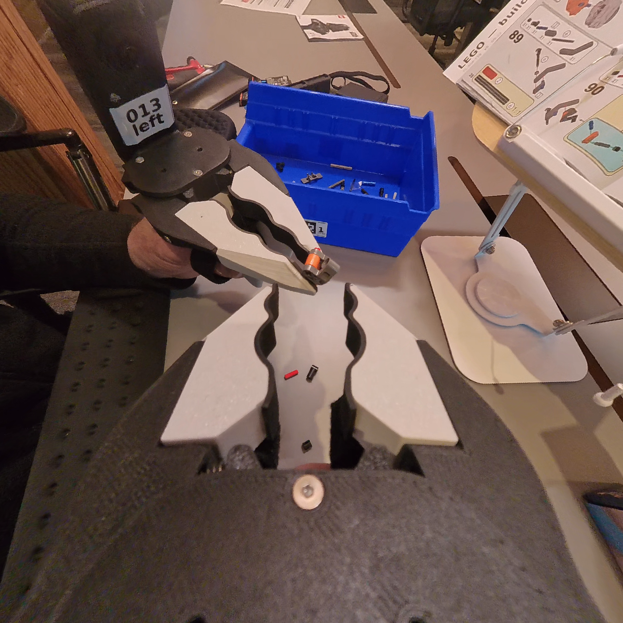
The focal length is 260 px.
- At what distance from the camera does the surface at (438, 227) appear? Give it in centimeters. No need to be exact.
- 42 centimetres
- does the surface at (384, 23) exceed 200 centimetres in distance from the camera
- no
- How far does the camera sit from the surface at (355, 340)? Give it in centimeters. No need to be exact.
- 10 centimetres
- What is the distance between the camera and the surface at (505, 555)? Give it in centimeters. No need to be exact.
- 4 centimetres
- Range to the surface at (75, 186)? Give it in centimeters. No need to be exact.
- 51 centimetres
- Of the surface at (432, 193) and the surface at (4, 501), which is a longer way from the camera?
- the surface at (432, 193)
